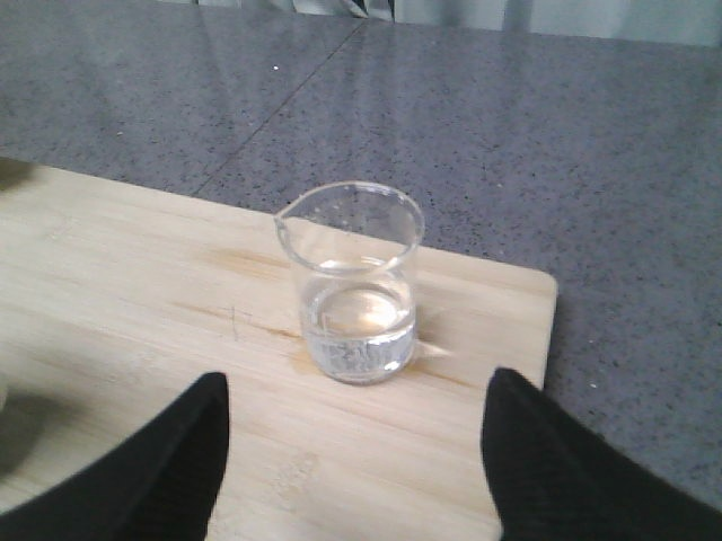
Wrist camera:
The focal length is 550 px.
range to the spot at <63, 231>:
28.6 centimeters
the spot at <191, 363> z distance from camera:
21.7 centimeters
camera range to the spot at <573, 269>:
27.4 centimeters
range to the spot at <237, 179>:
34.8 centimeters
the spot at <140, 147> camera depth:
38.4 centimeters
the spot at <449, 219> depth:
30.9 centimeters
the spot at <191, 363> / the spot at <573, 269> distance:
18.4 centimeters
